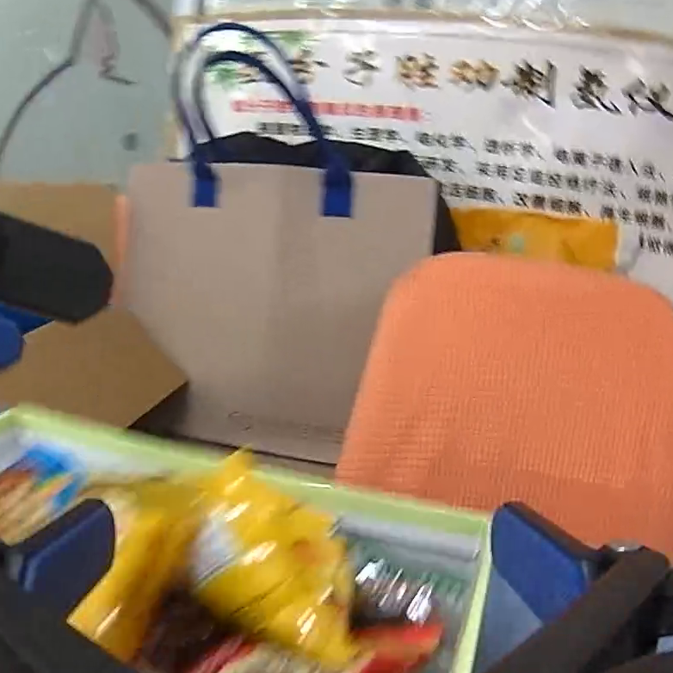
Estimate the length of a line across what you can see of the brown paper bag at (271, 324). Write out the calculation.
Real size ≈ 37.6 cm
Edge pixels: (261, 450), (285, 166)
Size in the image = √((285 − 261)² + (450 − 166)²) = 285 px
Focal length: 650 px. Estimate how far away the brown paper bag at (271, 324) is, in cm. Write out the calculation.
Depth = focal length × real size ÷ size in the image = 650 × 37.6 ÷ 285 = 85.8 cm
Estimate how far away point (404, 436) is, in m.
0.661
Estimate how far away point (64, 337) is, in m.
0.732
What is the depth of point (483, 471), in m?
0.633
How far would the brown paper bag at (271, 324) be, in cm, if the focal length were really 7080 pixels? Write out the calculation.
Depth = focal length × real size ÷ size in the image = 7080 × 37.6 ÷ 285 = 934.1 cm
